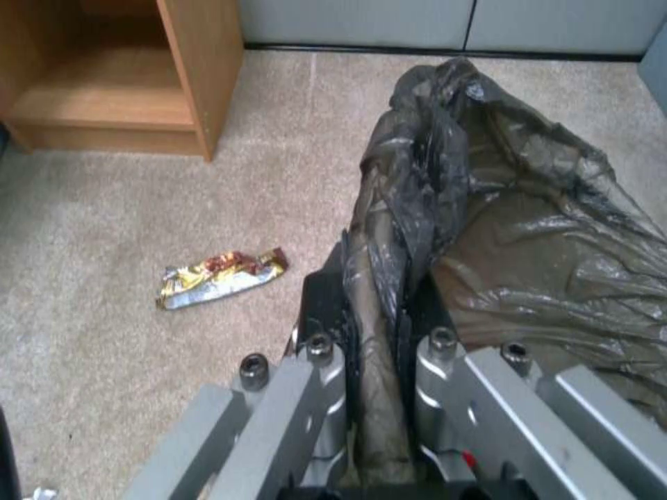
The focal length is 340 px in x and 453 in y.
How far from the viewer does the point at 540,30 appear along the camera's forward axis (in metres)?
0.765

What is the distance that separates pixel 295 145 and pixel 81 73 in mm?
465

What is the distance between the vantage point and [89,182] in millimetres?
661

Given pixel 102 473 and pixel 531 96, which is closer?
pixel 102 473

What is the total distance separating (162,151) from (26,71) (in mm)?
294

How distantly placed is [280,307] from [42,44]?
68.1 centimetres

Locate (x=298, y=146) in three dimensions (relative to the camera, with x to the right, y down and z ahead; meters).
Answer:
(-0.066, -0.167, 0.698)

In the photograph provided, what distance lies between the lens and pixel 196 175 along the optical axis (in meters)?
0.667

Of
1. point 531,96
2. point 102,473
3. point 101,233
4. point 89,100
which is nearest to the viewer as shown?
point 102,473

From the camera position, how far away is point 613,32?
0.750m

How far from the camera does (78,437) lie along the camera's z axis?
17.87 inches

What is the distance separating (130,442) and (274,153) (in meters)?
0.445

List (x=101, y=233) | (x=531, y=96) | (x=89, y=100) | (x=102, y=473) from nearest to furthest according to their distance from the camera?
(x=102, y=473), (x=101, y=233), (x=89, y=100), (x=531, y=96)

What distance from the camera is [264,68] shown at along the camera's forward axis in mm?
818

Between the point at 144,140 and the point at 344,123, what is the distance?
41.0 centimetres

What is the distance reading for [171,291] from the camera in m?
0.501

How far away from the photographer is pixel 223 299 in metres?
0.544

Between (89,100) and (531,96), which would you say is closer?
(89,100)

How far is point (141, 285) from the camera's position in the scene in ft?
1.829

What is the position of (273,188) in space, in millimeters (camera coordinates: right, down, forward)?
(-109, -94, 646)

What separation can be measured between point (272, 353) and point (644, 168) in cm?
72.7

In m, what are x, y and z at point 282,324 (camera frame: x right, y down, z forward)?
(-0.074, 0.082, 0.524)
